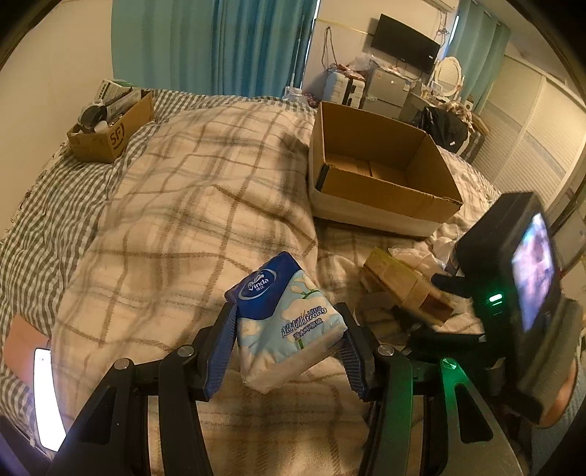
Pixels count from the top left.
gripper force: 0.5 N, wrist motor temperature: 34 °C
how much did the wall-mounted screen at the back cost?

i can't tell its price from a photo.

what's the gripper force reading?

the gripper force is 0.5 N.

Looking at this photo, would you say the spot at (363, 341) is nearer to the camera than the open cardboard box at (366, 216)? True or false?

true

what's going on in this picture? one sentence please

a black gripper is holding a blue, white and green packet over a bed with a beige plaid cover, with cardboard boxes on the bed and a cluttered room behind it.

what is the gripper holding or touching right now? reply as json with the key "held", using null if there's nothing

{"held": "blue, white and green packet"}

